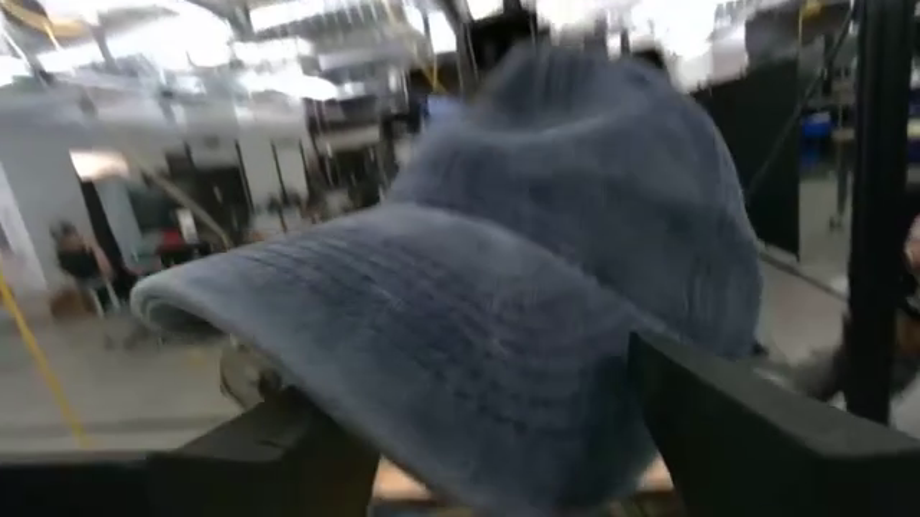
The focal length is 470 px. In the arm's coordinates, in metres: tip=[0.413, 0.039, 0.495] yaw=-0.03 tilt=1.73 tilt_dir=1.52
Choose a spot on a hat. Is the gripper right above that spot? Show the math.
Hat: pixel (446, 310)
Going straight down, the gripper lands at: (506, 344)
Offset right in the image ≈ -0.012 m
Offset up in the image ≈ -0.014 m (as if seen from straight overhead; perspective puts the point's pixel above the landing spot)
Image right, in the arm's axes = (cos(yaw), sin(yaw)) = (cos(-0.03), sin(-0.03)) = (1.000, -0.030)
Image up, in the arm's axes = (-sin(yaw), cos(yaw)) = (0.030, 1.000)
Move = offset right × image right + offset up × image up = -0.012 × (1.000, -0.030) + (-0.014) × (0.030, 1.000) = (-0.012, -0.014) m
New position = tip + move = (0.413, 0.039) + (-0.012, -0.014) = (0.401, 0.025) m
Distance to move = √((-0.012)² + (-0.014)²) = 0.018 m
Lined up (within 0.02 m)? 0.018 < 0.02, so yes
